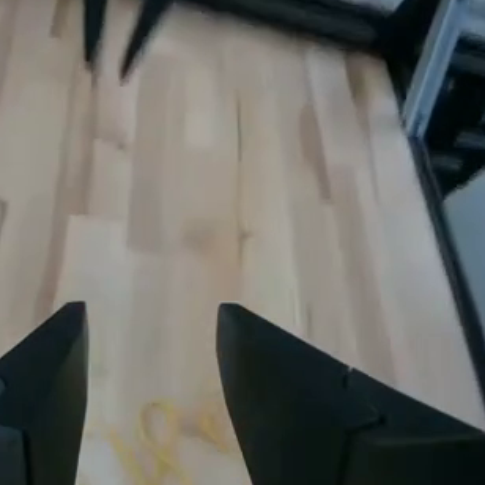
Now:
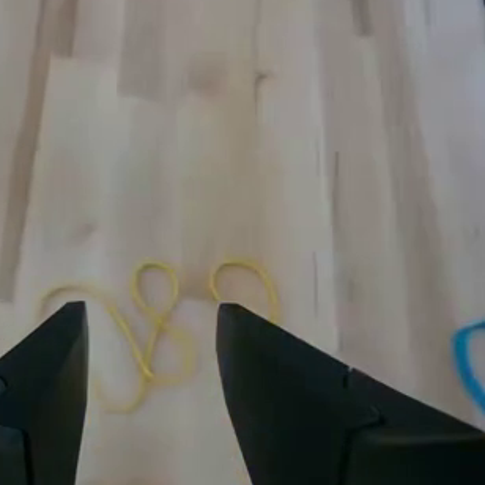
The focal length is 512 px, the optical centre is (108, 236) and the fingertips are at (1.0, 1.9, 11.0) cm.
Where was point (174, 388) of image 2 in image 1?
out of view
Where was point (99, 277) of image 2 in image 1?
[110, 417]
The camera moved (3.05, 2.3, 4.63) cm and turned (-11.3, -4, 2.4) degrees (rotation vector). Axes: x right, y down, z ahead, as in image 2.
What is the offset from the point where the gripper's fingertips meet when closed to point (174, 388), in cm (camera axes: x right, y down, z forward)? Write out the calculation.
Match in image 1: out of view, so can't triangulate
Estimated depth ≈ 25.7 cm
Right of the camera = (x − centre x) × depth ÷ focal length = (174 − 108) × 25.7 ÷ 512 = 3.3 cm
Down from the camera = (y − centre y) × depth ÷ focal length = (388 − 236) × 25.7 ÷ 512 = 7.6 cm
From the fingertips = (right, down, depth) − fingertips = (3.3, 7.6, 25.7) − (1.0, 1.9, 11.0) = (2.3, 5.7, 14.7) cm
Between the fingers? no
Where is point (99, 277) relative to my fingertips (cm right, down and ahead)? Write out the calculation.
Match in image 1: (110, 417)
Lens distortion: small
With the camera's turn undone = (110, 417) rotated by (11.3, 4, -2.4) degrees = (150, 309)
Parallax in x = 150 − 99 = 51 px
Pixels from centre = 150 − 108 = 42 px
Depth = (focal length × move right − pixels from centre × move ahead) ÷ parallax = (512 × 3.05 − 42 × 4.63) ÷ 51 = (1561.6 − 194.46) ÷ 51 = 1367.14 ÷ 51 = 26.8 cm
Right of the camera = (x − centre x) × depth ÷ focal length = (99 − 108) × 26.8 ÷ 512 = -0.5 cm
Down from the camera = (y − centre y) × depth ÷ focal length = (277 − 236) × 26.8 ÷ 512 = 2.1 cm
From the fingertips = (right, down, depth) − fingertips = (-0.5, 2.1, 26.8) − (1.0, 1.9, 11.0) = (-1.5, 0.2, 15.8) cm
Between the fingers? no
